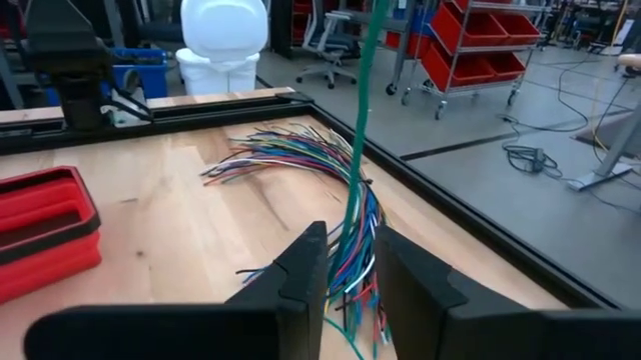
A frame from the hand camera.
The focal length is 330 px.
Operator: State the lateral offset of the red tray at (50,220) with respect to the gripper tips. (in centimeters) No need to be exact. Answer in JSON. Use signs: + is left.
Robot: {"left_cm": 28}
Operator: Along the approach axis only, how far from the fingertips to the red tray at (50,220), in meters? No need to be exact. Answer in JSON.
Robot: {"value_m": 0.19}
